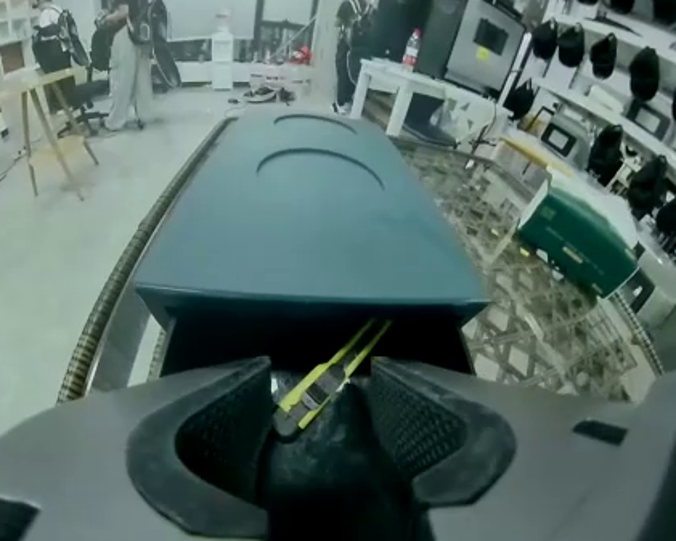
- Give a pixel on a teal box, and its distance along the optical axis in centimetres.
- (301, 214), 11 cm
